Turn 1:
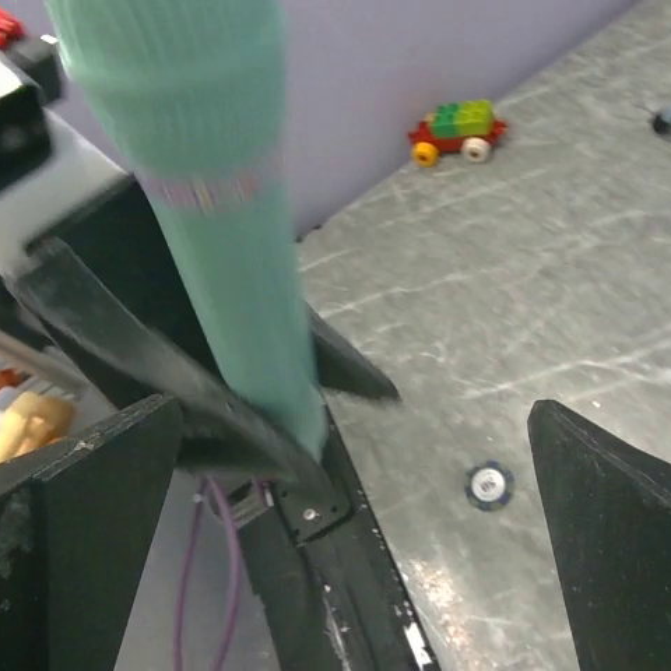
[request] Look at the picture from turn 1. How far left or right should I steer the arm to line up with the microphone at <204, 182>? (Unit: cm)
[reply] 3.2 left
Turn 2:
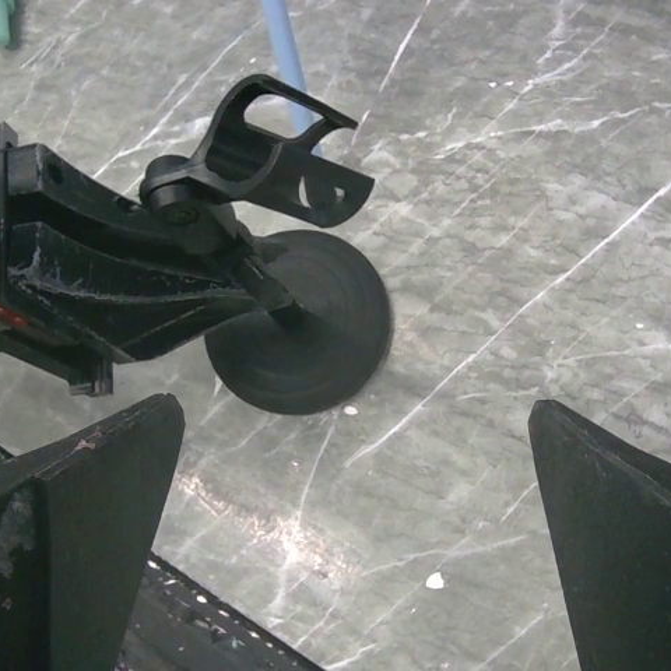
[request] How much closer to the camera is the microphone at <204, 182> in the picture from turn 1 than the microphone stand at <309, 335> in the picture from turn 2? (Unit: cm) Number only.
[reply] 23.0
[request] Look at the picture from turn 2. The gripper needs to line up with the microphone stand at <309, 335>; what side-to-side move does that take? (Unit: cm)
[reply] 3.4 left
